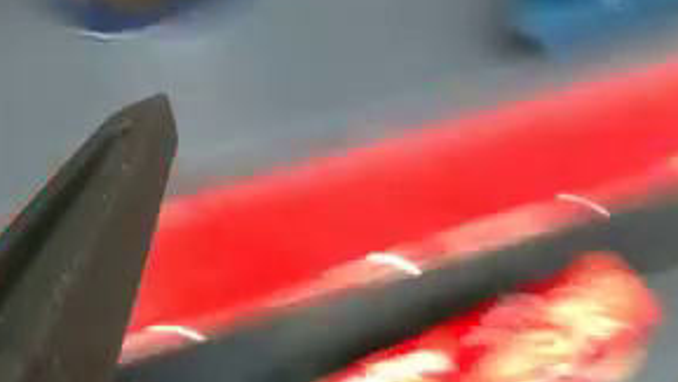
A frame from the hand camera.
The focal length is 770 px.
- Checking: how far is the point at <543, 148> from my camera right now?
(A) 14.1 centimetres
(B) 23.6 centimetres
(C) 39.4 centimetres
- B
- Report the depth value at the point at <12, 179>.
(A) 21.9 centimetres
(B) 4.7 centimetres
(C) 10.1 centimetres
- A
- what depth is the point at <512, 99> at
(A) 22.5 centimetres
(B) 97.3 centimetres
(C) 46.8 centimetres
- A
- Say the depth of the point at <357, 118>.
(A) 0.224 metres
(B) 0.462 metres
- A
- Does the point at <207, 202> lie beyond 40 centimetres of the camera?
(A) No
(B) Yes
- A
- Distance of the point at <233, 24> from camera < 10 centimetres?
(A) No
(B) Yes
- A
